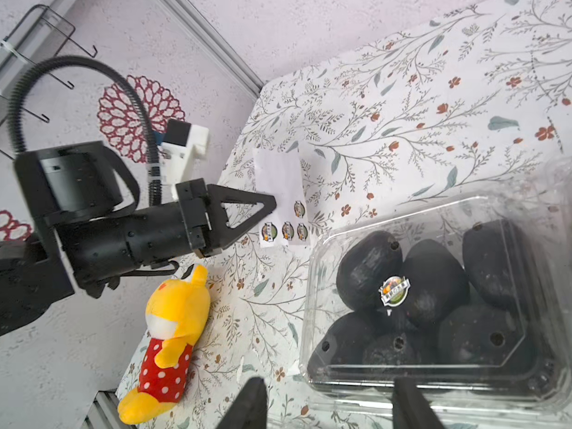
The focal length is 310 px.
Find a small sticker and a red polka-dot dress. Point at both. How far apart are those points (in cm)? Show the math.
Small sticker: at (395, 286), depth ≈ 23.6 cm
Red polka-dot dress: at (162, 382), depth ≈ 42.4 cm
Difference in the image plane ≈ 32.2 cm
Depth difference = 42.4 - 23.6 = 18.8 cm
Straight-line distance = √(difference in the image plane² + depth difference²) = √(32.2² + 18.8²) = 37.3 cm
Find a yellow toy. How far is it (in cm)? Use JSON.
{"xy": [177, 309], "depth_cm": 44.8}
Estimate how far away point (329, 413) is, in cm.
31.8
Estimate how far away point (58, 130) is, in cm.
55.3
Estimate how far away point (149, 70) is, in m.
0.661
